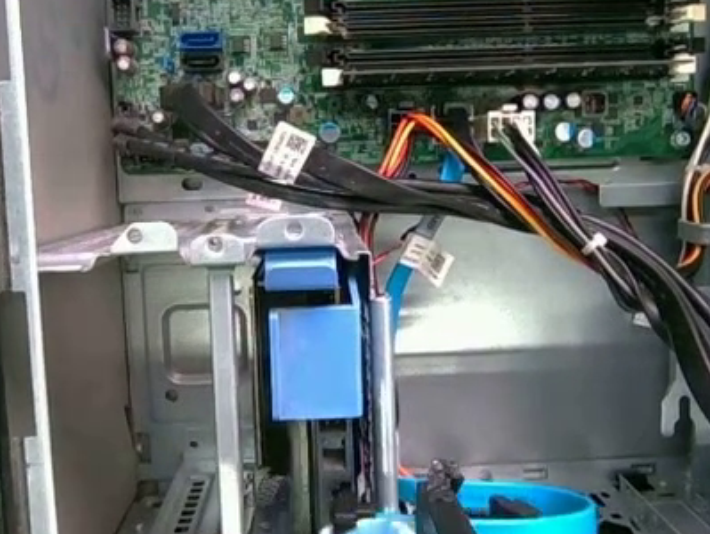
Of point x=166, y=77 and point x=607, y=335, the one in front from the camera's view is point x=166, y=77.
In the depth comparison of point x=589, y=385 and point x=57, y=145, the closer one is point x=57, y=145.
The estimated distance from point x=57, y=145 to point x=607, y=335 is 24.9 centimetres.
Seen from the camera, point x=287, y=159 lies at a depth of 22.6 centimetres.
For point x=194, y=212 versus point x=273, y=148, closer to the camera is point x=273, y=148.
